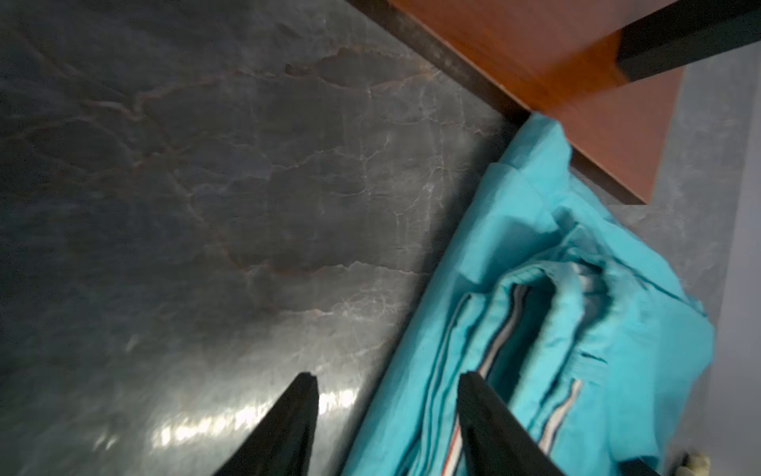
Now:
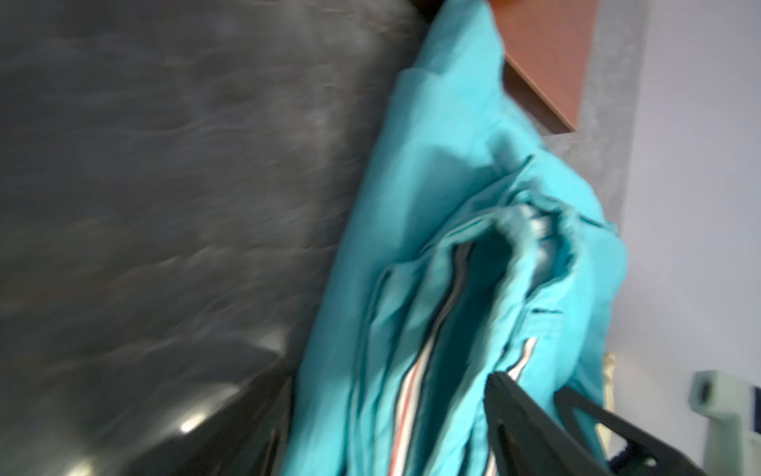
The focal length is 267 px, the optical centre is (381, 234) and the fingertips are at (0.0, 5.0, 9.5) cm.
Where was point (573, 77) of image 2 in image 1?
[647, 159]
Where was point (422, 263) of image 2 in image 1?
[490, 295]
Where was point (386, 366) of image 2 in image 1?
[457, 364]
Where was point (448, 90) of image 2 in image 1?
[524, 179]
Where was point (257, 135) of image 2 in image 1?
[393, 198]
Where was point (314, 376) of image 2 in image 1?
[407, 358]
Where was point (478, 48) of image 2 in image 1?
[550, 151]
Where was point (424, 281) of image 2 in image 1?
[489, 308]
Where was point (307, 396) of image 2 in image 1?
[401, 370]
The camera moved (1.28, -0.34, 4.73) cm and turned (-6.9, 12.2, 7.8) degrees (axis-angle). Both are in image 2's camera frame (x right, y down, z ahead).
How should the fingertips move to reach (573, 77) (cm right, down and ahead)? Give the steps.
In image 1: (647, 159)
Lens distortion: small, but non-square pixels can throw off triangulation
Depth by eye ~ 18.4 cm
Right of the camera ~ 13.3 cm
Down from the camera ~ -10.2 cm
Offset = (right, down, depth) - fingertips = (13.3, -10.2, 18.4) - (0.0, 5.0, 9.5) = (13.3, -15.2, 8.9) cm
If I closed now, would that point be between the fingertips? no
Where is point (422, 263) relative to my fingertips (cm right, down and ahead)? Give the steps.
In image 1: (490, 295)
Lens distortion: small, but non-square pixels can throw off triangulation
Depth by eye ~ 9.5 cm
Right of the camera = (x - centre x) * depth / focal length = (422 - 381) * 9.5 / 267 = 1.5 cm
Down from the camera = (y - centre y) * depth / focal length = (263 - 234) * 9.5 / 267 = 1.0 cm
Offset = (right, down, depth) - fingertips = (1.5, 1.0, 9.5) - (0.0, 5.0, 9.5) = (1.5, -4.0, 0.0) cm
If I closed now, would that point be between the fingertips? no
